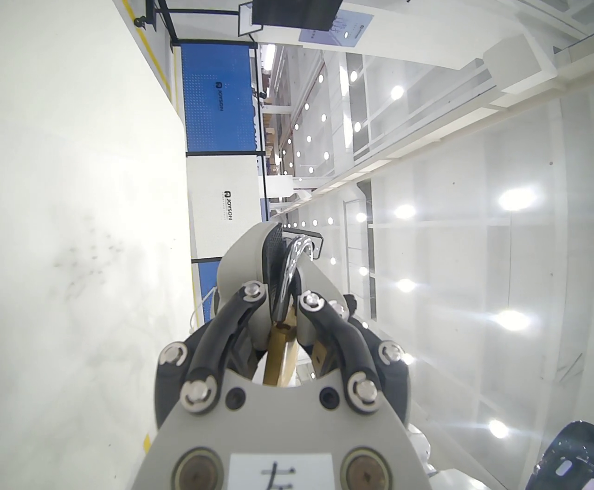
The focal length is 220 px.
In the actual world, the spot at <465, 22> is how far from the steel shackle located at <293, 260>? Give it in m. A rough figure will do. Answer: Around 4.2 m, point to point.
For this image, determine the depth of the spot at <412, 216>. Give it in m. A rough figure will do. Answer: 4.9 m.
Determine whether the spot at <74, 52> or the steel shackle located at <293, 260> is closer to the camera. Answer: The closer one is the steel shackle located at <293, 260>.
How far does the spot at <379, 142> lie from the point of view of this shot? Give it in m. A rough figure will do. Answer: Close to 5.1 m.
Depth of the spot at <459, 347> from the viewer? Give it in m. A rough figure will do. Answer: I'd say 4.2 m.
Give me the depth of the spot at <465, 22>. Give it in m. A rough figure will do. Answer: Around 2.4 m.
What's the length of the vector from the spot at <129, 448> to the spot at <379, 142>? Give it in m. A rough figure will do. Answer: Roughly 6.0 m in a straight line.
